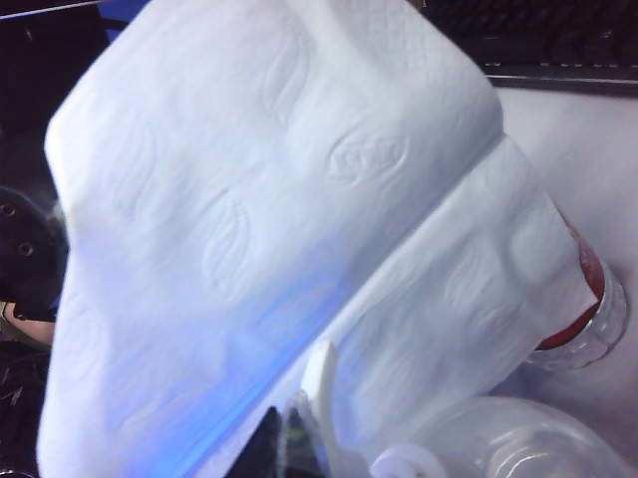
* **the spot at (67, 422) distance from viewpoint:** 12 cm.
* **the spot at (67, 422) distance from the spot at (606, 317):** 21 cm.
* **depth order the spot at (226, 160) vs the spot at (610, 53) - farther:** The spot at (610, 53).
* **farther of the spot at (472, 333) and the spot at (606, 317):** The spot at (606, 317).
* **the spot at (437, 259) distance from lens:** 13 cm.
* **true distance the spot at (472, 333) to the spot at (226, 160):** 9 cm.
